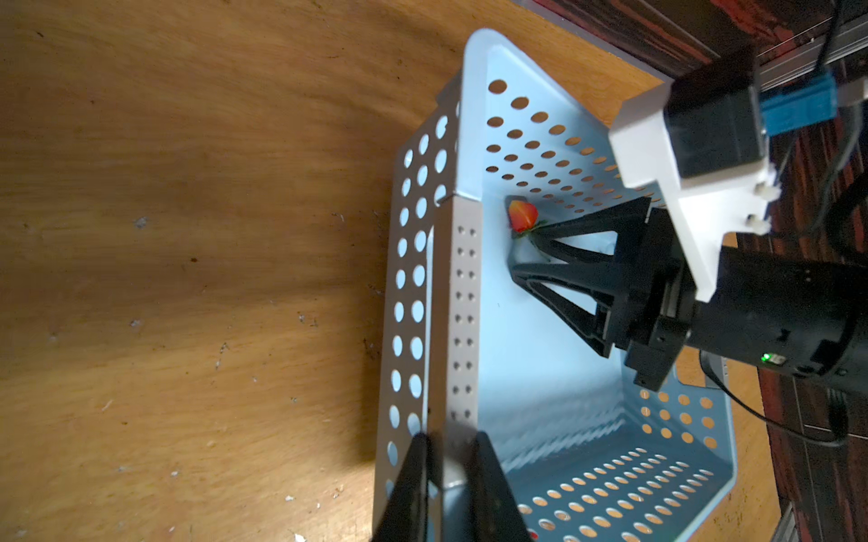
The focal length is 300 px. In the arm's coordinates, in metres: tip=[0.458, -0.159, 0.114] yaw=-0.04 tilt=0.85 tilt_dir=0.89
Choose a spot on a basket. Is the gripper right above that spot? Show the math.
Basket: at (616, 458)
Spot straight below the gripper: (439, 443)
Offset right in the picture: about 0.203 m
Offset up in the picture: about -0.062 m
Picture right, in the arm's axes = (cos(yaw), sin(yaw)) = (cos(-0.04), sin(-0.04)) = (0.999, -0.040)
Picture up, in the arm's axes = (-sin(yaw), cos(yaw)) = (0.040, 0.999)
Move = offset right * picture right + offset up * picture up = 0.203 * (0.999, -0.040) + (-0.062) * (0.040, 0.999) = (0.200, -0.070) m
Goal = tip + move = (0.458, -0.159) + (0.200, -0.070) = (0.658, -0.229) m
Length of the move = sqrt(0.200^2 + (-0.070)^2) = 0.212 m
Lined up (within 0.02 m)? 0.212 >= 0.02, so no
